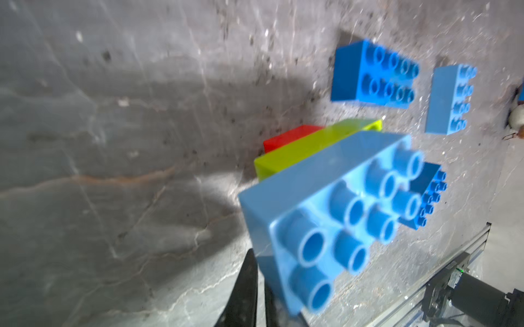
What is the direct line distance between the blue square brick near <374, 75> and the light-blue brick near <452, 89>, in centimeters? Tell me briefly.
Close to 13.9 centimetres.

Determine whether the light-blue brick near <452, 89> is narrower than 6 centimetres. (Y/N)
Y

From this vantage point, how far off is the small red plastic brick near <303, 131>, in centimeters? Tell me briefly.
Close to 10.4 centimetres.

